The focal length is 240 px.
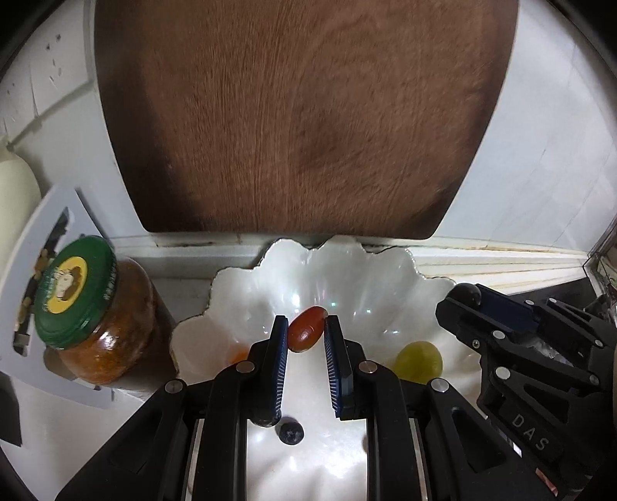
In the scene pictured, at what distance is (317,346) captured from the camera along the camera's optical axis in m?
0.225

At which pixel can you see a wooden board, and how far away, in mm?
[301, 116], 119 mm

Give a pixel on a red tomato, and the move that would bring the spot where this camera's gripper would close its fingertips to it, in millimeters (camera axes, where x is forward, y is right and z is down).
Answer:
(305, 328), offset (-14, 0, -1)

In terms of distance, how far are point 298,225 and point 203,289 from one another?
152 mm

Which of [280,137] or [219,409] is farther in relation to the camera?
[280,137]

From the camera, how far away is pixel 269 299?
220 mm

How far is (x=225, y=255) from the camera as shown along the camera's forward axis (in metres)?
0.245

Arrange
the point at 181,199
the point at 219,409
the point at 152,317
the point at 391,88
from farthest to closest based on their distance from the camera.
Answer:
1. the point at 181,199
2. the point at 152,317
3. the point at 391,88
4. the point at 219,409

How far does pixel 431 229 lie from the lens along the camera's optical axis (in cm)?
19.4

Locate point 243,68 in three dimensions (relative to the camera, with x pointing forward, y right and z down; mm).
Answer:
(92, -33, -103)

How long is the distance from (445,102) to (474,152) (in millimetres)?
49

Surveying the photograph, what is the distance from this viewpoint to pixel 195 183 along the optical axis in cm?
14.9

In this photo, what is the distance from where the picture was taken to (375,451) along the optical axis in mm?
44

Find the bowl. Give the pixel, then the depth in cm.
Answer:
[386,278], 23.9 cm

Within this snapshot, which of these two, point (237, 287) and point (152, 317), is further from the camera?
point (237, 287)

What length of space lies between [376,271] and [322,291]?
0.060 meters

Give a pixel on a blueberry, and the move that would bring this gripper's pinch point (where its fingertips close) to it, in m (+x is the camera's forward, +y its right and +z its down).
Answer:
(291, 432), offset (0.032, -0.012, 0.109)

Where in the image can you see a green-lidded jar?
[89, 308]

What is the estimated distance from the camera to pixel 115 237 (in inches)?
8.69

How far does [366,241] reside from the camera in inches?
9.77

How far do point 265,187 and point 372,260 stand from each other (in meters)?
0.135

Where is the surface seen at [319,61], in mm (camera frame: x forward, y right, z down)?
(92, 7, -106)
